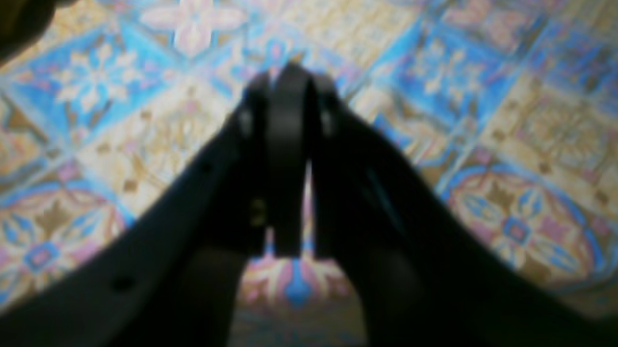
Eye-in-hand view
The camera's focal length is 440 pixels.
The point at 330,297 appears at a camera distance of 215 mm.
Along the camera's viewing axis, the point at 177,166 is 240 mm out.
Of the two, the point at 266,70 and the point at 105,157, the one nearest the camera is the point at 105,157.
